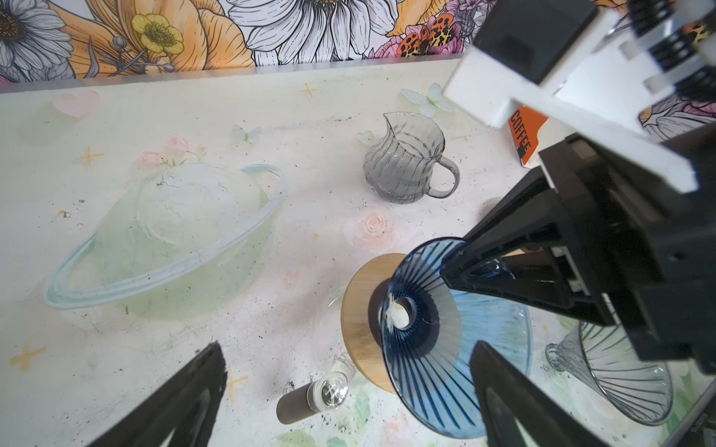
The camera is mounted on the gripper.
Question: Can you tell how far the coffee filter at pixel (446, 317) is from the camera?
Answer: 7.0 inches

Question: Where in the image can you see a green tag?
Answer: There isn't a green tag in this view.

